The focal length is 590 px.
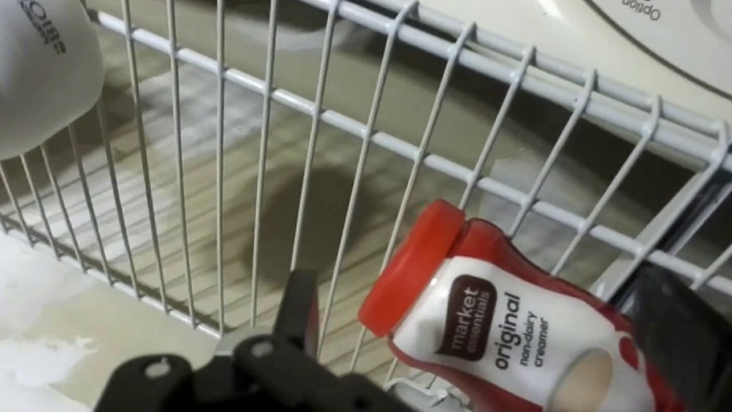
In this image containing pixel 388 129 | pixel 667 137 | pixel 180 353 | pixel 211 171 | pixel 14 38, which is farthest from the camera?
pixel 388 129

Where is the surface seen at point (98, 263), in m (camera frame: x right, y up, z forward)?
(-0.209, -0.045, 0.460)

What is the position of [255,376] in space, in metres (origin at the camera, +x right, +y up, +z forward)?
(-0.020, -0.031, 0.107)

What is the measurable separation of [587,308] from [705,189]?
6.1 cm

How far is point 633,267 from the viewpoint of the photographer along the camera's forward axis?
243 mm

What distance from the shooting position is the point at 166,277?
444 millimetres

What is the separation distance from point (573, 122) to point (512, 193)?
4.3cm

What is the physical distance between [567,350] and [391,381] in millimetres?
151

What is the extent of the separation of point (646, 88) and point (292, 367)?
1.033 feet

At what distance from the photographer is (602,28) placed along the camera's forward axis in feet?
1.168

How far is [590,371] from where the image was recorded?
21.1 cm

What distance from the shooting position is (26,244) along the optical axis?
50.1 centimetres

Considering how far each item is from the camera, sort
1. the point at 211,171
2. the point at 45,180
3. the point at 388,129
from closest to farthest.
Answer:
1. the point at 45,180
2. the point at 211,171
3. the point at 388,129

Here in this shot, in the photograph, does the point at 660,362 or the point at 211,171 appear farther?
the point at 211,171

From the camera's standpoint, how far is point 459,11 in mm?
406

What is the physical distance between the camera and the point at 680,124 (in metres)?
0.218

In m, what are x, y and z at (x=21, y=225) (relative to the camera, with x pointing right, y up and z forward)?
(-0.268, -0.015, 0.458)

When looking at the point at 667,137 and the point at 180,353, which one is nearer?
the point at 667,137

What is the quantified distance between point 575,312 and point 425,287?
0.057 meters

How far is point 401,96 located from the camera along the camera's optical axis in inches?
29.80

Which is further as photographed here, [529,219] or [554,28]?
[554,28]

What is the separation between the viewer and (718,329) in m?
0.126

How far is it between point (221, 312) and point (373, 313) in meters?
0.244
